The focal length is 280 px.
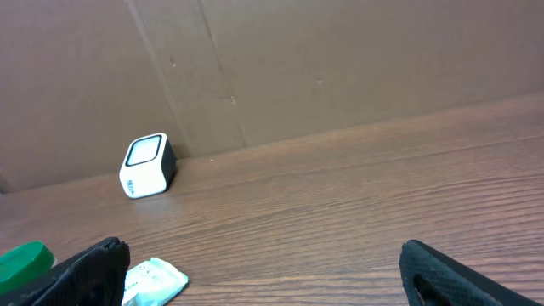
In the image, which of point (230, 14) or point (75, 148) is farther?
point (75, 148)

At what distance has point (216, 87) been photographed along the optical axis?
1.987 ft

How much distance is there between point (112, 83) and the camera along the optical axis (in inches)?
24.92

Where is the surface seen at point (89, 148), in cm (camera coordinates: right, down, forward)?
(-47.7, -1.0, 72.6)

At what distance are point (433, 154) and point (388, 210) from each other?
0.15 meters

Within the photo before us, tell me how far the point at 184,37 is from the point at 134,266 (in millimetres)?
436

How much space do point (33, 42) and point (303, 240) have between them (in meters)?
0.72

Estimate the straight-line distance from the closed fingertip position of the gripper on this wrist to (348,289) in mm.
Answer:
218

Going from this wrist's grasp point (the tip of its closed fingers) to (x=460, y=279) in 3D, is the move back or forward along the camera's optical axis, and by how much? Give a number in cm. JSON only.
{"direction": "back", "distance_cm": 2.8}

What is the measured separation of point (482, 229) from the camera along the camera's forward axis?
29.2 cm

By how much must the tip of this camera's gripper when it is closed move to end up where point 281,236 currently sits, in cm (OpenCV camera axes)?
(1.6, 7.7, 26.7)

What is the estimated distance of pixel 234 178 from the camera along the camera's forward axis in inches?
21.01

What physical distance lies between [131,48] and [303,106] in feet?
1.28

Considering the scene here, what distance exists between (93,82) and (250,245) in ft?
1.81

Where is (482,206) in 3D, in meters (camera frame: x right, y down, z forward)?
(0.250, 0.064, 0.320)

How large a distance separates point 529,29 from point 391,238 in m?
0.49

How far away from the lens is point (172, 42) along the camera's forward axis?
0.57 m

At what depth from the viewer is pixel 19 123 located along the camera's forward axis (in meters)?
0.72

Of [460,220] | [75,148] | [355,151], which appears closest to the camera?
[460,220]

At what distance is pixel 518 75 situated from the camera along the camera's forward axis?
0.53 meters

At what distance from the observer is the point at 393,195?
37.8 cm

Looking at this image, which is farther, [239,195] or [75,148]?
[75,148]

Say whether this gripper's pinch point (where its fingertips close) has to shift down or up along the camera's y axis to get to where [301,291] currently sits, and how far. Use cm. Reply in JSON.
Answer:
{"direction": "down", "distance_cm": 11.0}

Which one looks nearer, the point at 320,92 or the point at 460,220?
the point at 460,220

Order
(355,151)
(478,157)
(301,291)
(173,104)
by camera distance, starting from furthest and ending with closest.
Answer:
(173,104), (355,151), (478,157), (301,291)

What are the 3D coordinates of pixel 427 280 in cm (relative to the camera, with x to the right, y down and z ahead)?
(4.6, 3.7, 7.9)

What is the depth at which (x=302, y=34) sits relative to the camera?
0.54 m
